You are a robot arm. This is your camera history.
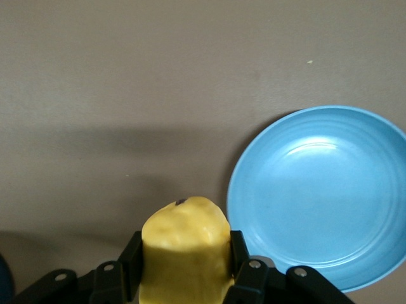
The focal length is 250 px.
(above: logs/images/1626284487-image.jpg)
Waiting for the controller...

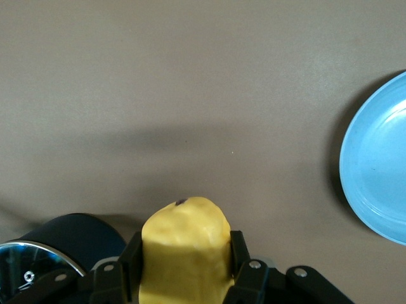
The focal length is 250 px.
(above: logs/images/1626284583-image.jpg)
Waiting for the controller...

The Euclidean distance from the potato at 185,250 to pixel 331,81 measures 0.242 meters.
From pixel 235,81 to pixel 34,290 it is 0.254 meters.
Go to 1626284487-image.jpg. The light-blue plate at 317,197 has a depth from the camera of 0.262 meters.
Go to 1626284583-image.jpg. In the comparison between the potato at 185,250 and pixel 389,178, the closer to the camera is the potato at 185,250.
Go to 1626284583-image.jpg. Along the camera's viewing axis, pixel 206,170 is 0.307 meters out.
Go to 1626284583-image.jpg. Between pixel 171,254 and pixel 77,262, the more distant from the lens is pixel 77,262.
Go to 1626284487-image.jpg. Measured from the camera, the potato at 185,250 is 0.132 meters away.
